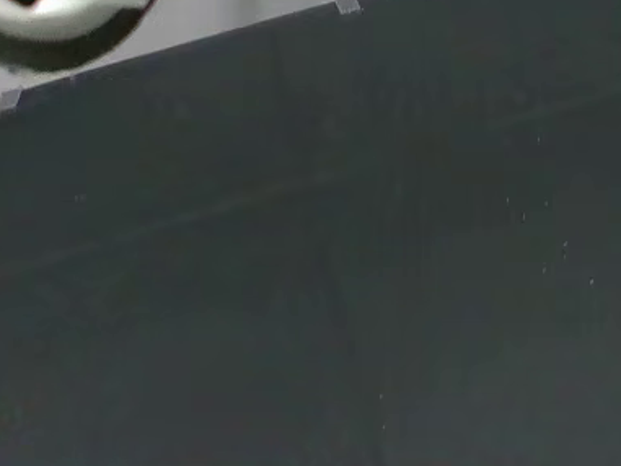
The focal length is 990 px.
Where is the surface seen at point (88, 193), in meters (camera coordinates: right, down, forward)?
(-0.146, -0.027, 0.667)

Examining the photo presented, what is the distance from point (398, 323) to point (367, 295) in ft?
0.10

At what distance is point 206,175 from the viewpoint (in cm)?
64.3

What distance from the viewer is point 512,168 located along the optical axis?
0.55 meters

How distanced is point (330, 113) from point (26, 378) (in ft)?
0.92

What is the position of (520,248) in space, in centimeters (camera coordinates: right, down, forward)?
(10.3, 0.8, 48.5)

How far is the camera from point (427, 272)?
48.6cm

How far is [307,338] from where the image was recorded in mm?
467

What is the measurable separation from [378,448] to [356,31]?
0.48m

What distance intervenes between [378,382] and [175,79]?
0.45 m

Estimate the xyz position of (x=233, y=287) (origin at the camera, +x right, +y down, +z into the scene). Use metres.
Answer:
(-0.040, 0.028, 0.520)

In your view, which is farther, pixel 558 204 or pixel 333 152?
pixel 333 152

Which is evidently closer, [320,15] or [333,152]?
[333,152]

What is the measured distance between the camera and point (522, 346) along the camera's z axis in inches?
16.65

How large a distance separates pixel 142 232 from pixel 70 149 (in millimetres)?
170

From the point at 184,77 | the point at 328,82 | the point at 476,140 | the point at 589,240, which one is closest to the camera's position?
the point at 589,240

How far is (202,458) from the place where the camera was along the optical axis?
415 millimetres

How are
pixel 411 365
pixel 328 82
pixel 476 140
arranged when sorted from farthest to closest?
pixel 328 82, pixel 476 140, pixel 411 365

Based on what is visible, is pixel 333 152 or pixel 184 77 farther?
pixel 184 77

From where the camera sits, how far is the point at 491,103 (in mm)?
628

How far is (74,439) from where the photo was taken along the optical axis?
44.7cm

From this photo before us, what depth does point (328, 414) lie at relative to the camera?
1.371ft

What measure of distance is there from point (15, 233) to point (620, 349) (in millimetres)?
395
